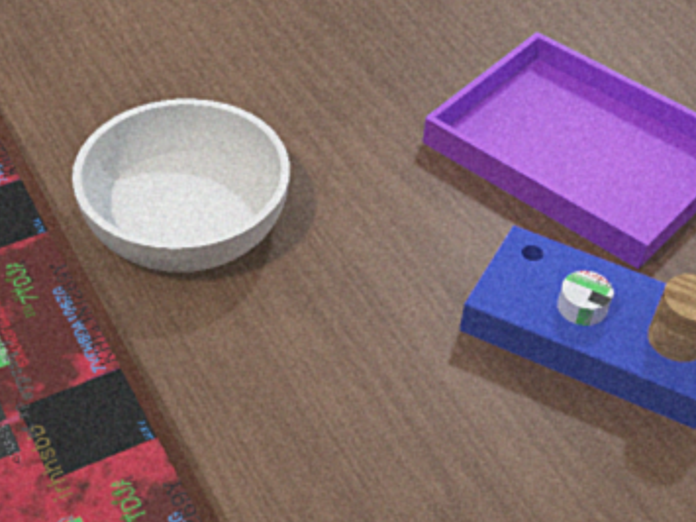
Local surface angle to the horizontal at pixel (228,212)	0 deg
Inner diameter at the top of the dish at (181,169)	3 in
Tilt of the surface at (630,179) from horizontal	0 deg
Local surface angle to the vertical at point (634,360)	89 deg
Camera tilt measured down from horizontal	47 deg
